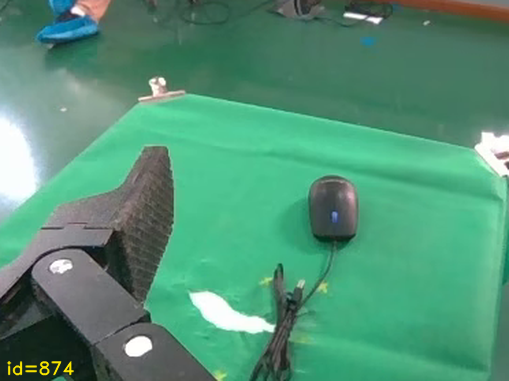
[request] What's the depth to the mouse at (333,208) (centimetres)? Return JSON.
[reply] {"result_cm": 70.2}
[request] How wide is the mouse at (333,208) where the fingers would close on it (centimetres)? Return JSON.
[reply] {"result_cm": 5.8}
